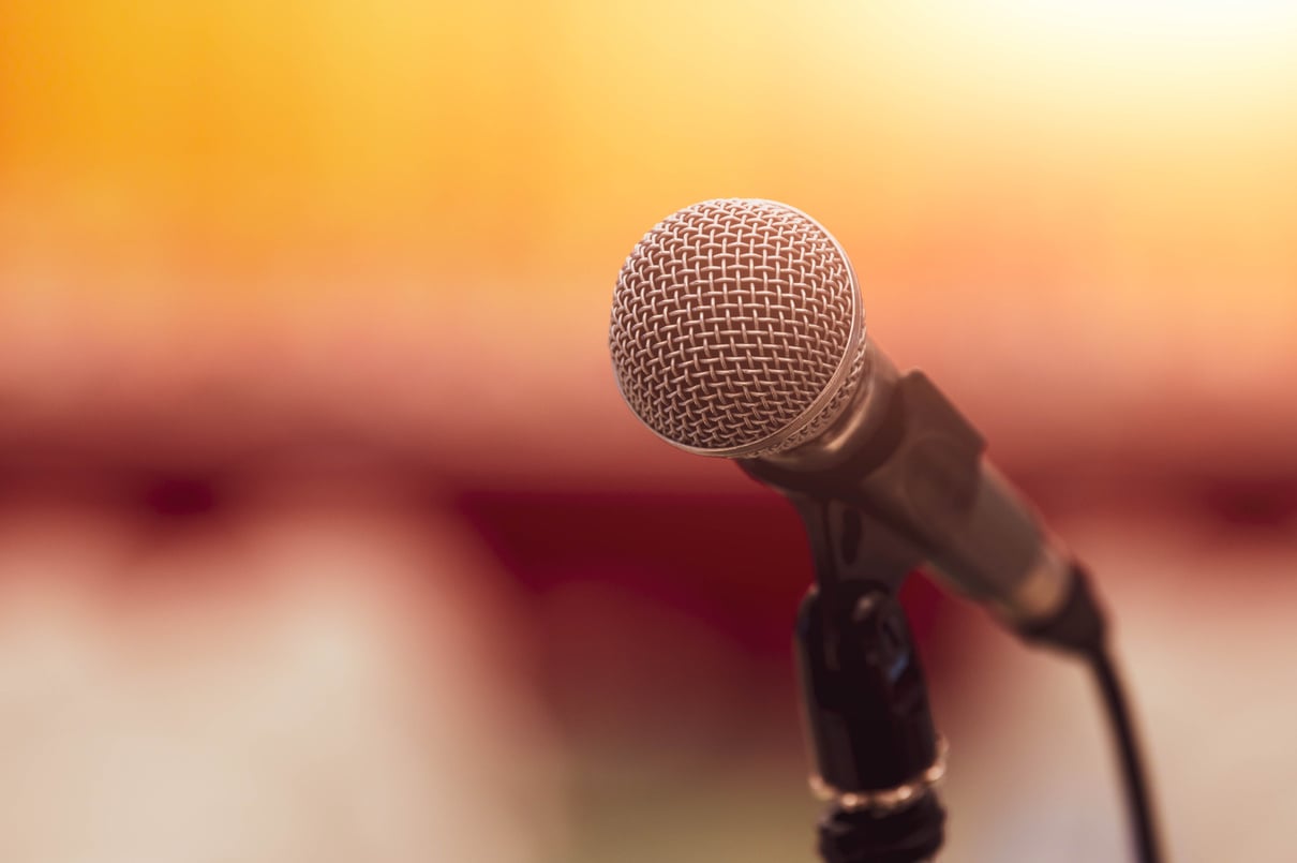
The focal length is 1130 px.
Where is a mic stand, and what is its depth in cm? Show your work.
Position in the image: (865, 695)
Opposite edges: (839, 503), (889, 861)
Apparent span = √((889 - 839)² + (861 - 503)²) = 361 px
Physical span ≈ 8.5 cm
Depth = focal length × physical span / apparent span = 1130 × 8.5 / 361 = 26.6 cm
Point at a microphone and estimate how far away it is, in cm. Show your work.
Position in the image: (826, 405)
Opposite edges: (636, 246), (1099, 639)
Apparent span = √((1099 - 636)² + (639 - 246)²) = 607 px
Physical span ≈ 12.5 cm
Depth = focal length × physical span / apparent span = 1130 × 12.5 / 607 = 23.3 cm
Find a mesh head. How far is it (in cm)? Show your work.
Position in the image: (739, 328)
Opposite edges: (725, 454), (748, 202)
Apparent span = √((748 - 725)² + (454 - 202)²) = 253 px
Physical span ≈ 5.0 cm
Depth = focal length × physical span / apparent span = 1130 × 5.0 / 253 = 22.3 cm
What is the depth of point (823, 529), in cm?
26.4
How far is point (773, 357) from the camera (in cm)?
21.7
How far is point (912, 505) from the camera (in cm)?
25.8
